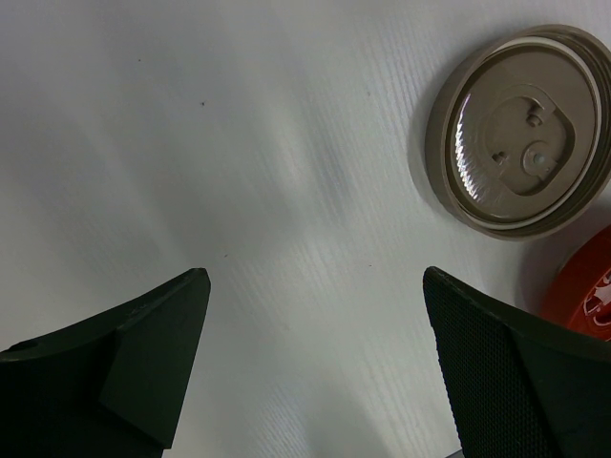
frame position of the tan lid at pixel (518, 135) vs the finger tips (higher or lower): Higher.
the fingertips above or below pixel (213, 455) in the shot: Above.
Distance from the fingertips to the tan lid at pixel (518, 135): 15.4 cm.
